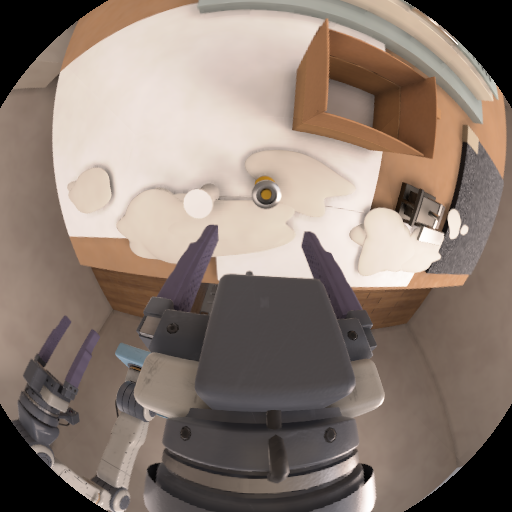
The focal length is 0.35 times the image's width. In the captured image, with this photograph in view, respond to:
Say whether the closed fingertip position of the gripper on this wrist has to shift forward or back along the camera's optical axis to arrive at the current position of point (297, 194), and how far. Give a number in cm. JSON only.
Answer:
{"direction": "forward", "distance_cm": 18.7}

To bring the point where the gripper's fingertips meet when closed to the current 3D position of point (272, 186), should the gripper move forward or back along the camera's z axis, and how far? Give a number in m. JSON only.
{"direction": "forward", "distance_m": 0.095}

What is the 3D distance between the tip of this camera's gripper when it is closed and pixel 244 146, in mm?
251

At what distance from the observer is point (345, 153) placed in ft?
1.010

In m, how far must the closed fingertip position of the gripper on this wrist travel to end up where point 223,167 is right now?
0.248

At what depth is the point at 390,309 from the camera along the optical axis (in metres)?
1.766

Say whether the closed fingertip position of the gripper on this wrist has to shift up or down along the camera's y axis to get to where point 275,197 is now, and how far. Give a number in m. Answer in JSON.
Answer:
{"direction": "up", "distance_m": 0.076}

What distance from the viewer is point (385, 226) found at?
38.0cm

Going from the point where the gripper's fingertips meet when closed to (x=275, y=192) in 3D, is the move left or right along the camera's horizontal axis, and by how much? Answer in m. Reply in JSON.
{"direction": "right", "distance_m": 0.028}

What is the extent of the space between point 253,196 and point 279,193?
42mm

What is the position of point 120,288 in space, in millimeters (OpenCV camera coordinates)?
(-1597, 383, 1652)

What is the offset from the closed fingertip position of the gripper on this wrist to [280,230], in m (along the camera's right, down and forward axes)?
(0.052, -0.039, 0.237)

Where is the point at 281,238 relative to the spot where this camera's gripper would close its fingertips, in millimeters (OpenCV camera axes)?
(56, -22, 248)

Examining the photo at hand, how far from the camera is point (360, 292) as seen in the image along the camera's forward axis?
1582mm

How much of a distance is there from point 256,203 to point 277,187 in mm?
43

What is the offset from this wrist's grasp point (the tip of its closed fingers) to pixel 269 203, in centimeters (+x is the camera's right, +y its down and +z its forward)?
(1.8, -6.7, 11.6)

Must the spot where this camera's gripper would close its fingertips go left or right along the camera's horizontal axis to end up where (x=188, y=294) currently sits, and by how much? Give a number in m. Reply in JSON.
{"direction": "left", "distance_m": 0.042}

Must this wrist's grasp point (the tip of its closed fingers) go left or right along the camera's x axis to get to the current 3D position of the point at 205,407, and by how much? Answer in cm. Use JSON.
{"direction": "left", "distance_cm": 1.8}

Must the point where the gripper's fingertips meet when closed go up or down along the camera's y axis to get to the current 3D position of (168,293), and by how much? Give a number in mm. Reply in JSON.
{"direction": "down", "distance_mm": 39}

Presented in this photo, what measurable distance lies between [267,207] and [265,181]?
0.043 metres
